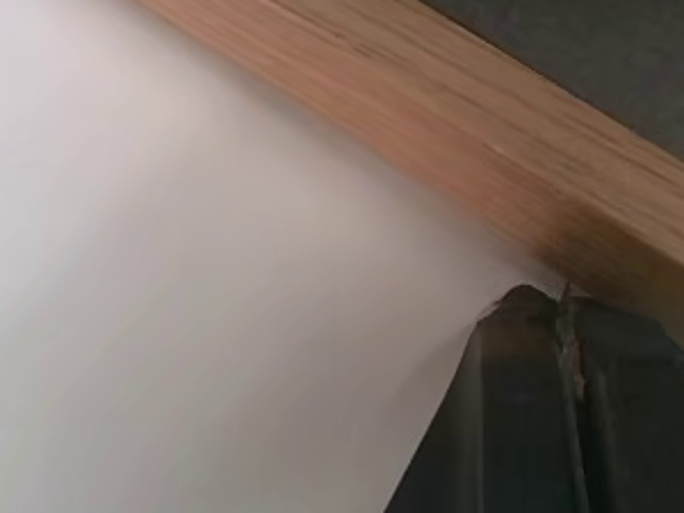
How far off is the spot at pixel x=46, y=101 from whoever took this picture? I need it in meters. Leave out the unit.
0.115

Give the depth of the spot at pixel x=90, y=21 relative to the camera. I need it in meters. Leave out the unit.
0.117

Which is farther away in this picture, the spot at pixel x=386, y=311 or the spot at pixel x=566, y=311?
spot at pixel x=386, y=311

